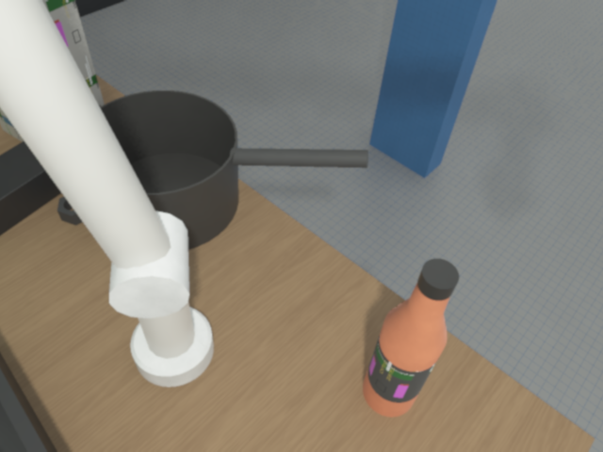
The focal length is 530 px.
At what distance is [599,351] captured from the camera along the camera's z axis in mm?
1383

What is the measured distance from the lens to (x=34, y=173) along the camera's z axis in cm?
70.7

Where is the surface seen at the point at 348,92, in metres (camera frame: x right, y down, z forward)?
(0.186, -0.527, 2.071)

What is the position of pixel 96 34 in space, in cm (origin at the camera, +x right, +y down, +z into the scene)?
(-85.1, -79.8, 222.9)

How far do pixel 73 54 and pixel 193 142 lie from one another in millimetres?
207

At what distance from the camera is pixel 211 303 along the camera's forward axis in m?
0.653

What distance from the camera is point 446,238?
1612 millimetres

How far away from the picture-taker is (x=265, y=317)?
64.3 centimetres

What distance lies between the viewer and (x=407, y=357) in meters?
0.466

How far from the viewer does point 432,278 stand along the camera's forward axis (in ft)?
1.347

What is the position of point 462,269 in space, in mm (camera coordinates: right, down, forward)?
(477, 130, 1538)

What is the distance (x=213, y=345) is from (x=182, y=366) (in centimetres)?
5.5

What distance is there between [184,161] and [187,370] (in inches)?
13.94

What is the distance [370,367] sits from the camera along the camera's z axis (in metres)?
0.543

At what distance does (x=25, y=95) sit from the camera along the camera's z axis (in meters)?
0.303

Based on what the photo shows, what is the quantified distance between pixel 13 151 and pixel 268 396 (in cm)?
48.2
